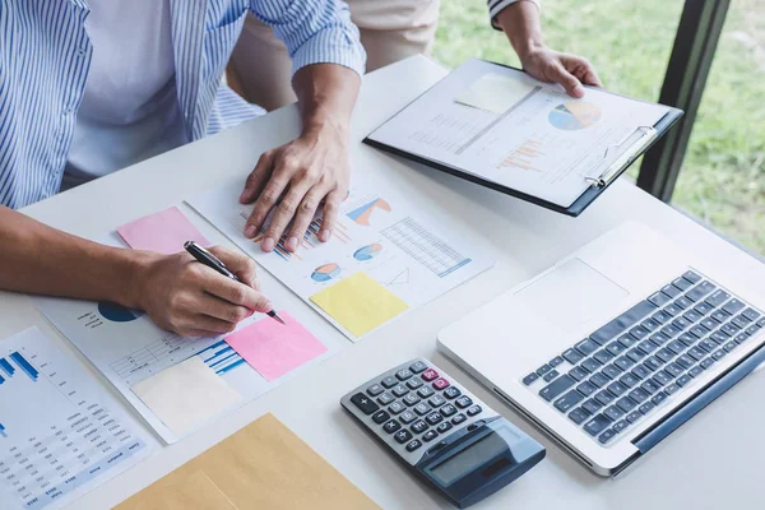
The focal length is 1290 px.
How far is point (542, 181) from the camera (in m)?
1.299
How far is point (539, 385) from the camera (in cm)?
110.0
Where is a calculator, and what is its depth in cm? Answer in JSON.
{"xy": [443, 432], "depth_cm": 105.6}
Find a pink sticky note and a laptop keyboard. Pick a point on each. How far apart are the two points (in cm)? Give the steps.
Pink sticky note: pixel (276, 346), depth ≈ 114.9 cm
Laptop keyboard: pixel (644, 355), depth ≈ 112.4 cm
Offset in the image plane ≈ 32.3 cm
Depth offset = 114.9 - 112.4 = 2.5 cm
Total distance = sqrt(offset in the image plane^2 + depth offset^2) = sqrt(32.3^2 + 2.5^2) = 32.4 cm
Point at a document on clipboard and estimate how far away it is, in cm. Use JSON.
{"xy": [525, 135], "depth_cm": 136.8}
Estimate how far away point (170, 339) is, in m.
1.150
